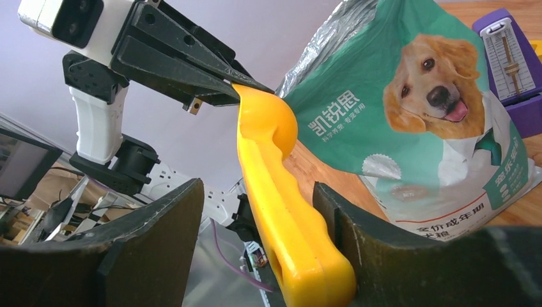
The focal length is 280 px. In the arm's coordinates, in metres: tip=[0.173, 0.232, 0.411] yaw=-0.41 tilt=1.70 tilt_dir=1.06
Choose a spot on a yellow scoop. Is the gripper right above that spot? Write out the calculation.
Yellow scoop: pixel (313, 270)
Going straight down, the gripper lands at: (257, 185)
Gap right in the image ≈ 0.036 m
Gap up in the image ≈ -0.062 m
Image right, in the arm's axes = (cos(yaw), sin(yaw)) = (cos(-0.41), sin(-0.41)) = (0.917, -0.399)
Image up, in the arm's axes = (-sin(yaw), cos(yaw)) = (0.399, 0.917)
Move = gap right × image right + gap up × image up = 0.036 × (0.917, -0.399) + (-0.062) × (0.399, 0.917) = (0.008, -0.071) m
Goal = tip + move = (0.173, 0.232) + (0.008, -0.071) = (0.181, 0.161) m
Distance to move = √(0.008² + (-0.071)²) = 0.071 m
Lined up (within 0.02 m)? 0.071 ≥ 0.02, so no
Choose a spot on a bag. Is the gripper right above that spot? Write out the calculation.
Bag: pixel (405, 124)
Going straight down, the gripper lands at: (257, 185)
Gap right in the image ≈ 0.080 m
Gap up in the image ≈ 0.156 m
Image right, in the arm's axes = (cos(yaw), sin(yaw)) = (cos(-0.41), sin(-0.41)) = (0.917, -0.399)
Image up, in the arm's axes = (-sin(yaw), cos(yaw)) = (0.399, 0.917)
Move = gap right × image right + gap up × image up = 0.080 × (0.917, -0.399) + 0.156 × (0.399, 0.917) = (0.136, 0.111) m
Goal = tip + move = (0.173, 0.232) + (0.136, 0.111) = (0.309, 0.343) m
Distance to move = √(0.136² + 0.111²) = 0.176 m
Lined up (within 0.02 m)? 0.176 ≥ 0.02, so no
